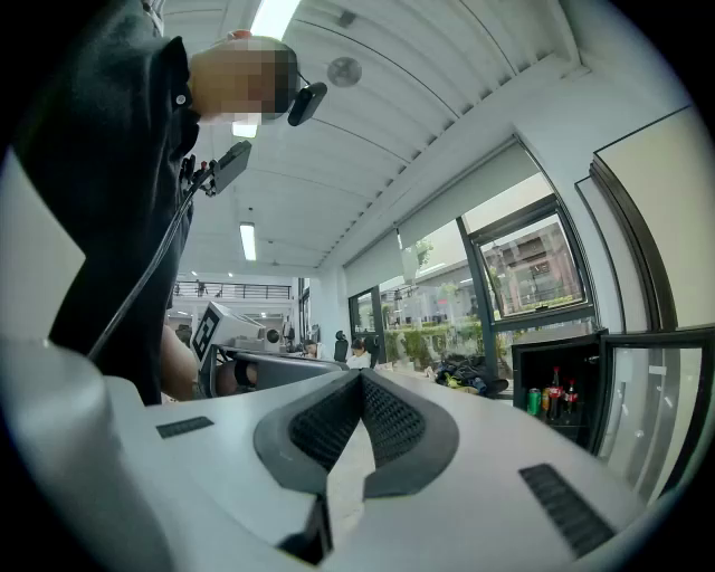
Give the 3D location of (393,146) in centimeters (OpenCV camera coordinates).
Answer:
(35.5, -144.0, 145.0)

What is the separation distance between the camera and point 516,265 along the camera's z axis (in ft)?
3.750

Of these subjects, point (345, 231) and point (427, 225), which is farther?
point (345, 231)

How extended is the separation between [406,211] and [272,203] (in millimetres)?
1818

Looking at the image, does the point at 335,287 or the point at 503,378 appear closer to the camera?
the point at 503,378

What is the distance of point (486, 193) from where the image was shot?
1.227m

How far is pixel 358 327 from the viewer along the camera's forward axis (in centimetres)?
327.0

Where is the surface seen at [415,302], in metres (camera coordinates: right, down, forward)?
(0.717, 0.224, 2.120)

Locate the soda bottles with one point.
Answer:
(556, 398)

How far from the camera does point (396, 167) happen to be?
1708 mm

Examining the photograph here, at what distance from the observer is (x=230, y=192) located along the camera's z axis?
1.627 m

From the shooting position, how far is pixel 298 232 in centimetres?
280.3

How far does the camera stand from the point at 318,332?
168.99 inches

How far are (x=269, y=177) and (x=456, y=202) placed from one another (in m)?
2.077

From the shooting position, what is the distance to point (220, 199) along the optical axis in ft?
5.470

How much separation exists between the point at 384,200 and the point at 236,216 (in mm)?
2165

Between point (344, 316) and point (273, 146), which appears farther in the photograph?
point (344, 316)

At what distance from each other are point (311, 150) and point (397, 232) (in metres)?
1.481
